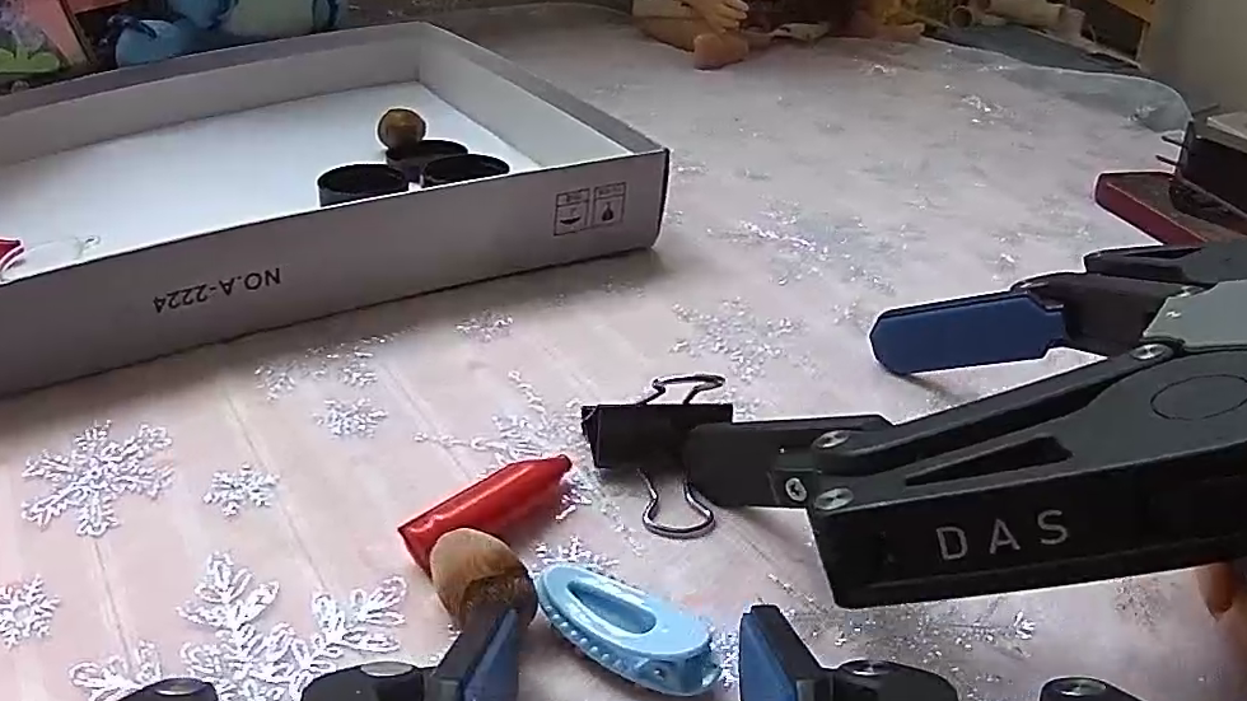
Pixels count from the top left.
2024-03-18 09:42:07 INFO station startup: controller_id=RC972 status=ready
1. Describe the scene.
Small objects lie on a pale pink cloth with a silvery snowflake pattern, including a red tapered object, a light blue item and a black binder clip. A dark robot arm reaches in from the right, and the gripper's own fingers show at the bottom edge. A shallow white box at the upper left holds round black containers and a small brown ball-like object.
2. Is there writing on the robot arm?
Yes, the arm on the right has the letters DAS on it.
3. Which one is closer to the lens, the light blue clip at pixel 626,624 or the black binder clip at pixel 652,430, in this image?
the light blue clip
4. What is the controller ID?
RC972
